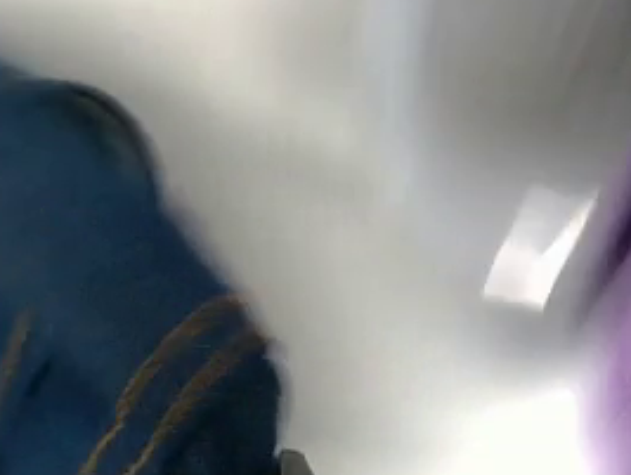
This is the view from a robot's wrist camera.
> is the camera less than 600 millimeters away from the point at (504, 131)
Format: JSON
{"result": true}
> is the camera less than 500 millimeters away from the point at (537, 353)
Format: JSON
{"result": true}
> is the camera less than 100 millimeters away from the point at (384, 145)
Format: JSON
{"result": false}
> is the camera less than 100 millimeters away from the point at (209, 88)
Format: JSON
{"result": false}
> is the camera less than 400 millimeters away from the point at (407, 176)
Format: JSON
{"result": true}
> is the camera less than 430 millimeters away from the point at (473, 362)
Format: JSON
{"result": true}
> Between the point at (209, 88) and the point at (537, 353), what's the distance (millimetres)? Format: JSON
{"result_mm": 136}
